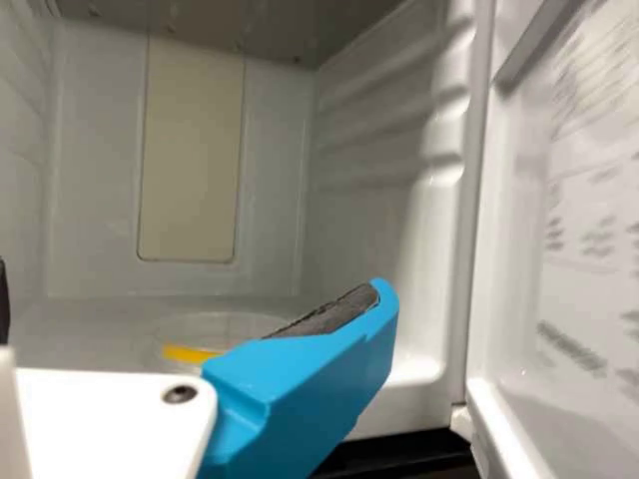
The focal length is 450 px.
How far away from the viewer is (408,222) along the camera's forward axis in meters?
0.337

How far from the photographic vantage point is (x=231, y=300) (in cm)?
51.6

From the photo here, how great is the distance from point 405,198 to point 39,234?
13.89 inches

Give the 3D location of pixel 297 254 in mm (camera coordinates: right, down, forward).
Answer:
(-28, 20, 556)

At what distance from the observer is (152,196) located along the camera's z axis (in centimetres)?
49.2

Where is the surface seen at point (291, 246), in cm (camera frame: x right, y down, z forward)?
(-3.5, 1.0, 55.3)

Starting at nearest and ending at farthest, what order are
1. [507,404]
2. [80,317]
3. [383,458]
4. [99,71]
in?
[507,404] < [383,458] < [80,317] < [99,71]

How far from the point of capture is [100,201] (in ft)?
1.567

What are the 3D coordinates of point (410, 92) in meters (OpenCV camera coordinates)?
(0.070, -0.112, 0.345)

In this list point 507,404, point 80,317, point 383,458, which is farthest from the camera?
point 80,317

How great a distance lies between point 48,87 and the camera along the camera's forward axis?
44.2 centimetres

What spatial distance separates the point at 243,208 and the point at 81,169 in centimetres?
17.2

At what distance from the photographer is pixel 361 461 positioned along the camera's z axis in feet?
0.873

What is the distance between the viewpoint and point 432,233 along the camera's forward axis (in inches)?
12.08

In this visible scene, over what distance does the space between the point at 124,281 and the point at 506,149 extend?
0.407m

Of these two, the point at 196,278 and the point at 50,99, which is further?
the point at 196,278

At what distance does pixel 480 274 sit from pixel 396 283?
0.298 ft

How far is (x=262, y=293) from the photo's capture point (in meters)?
0.547

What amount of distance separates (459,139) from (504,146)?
0.035 m

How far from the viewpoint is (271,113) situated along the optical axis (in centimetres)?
53.3

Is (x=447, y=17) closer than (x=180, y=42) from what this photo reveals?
Yes

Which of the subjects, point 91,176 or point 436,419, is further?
point 91,176

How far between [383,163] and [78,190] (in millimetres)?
318
